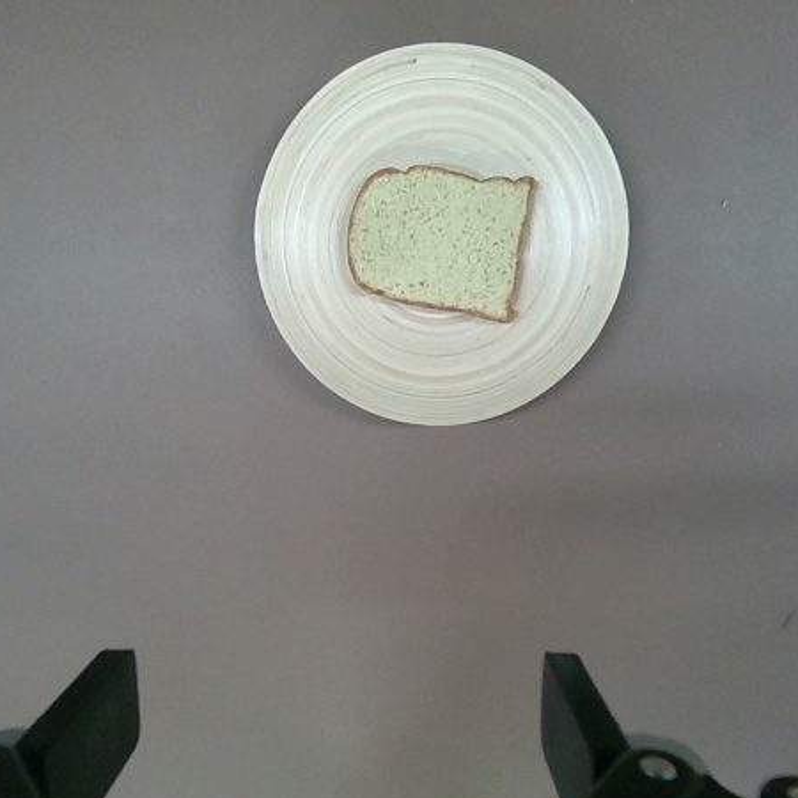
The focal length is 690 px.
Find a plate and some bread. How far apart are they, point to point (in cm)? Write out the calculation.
Plate: pixel (325, 321), depth ≈ 59.0 cm
Bread: pixel (444, 240), depth ≈ 56.7 cm
Gap in the image plane ≈ 11.9 cm
Depth gap = 59.0 - 56.7 = 2.3 cm
Distance = √(gap in the image plane² + depth gap²) = √(11.9² + 2.3²) = 12.1 cm
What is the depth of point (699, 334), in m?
0.593
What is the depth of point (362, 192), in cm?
56.8
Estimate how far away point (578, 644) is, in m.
0.640
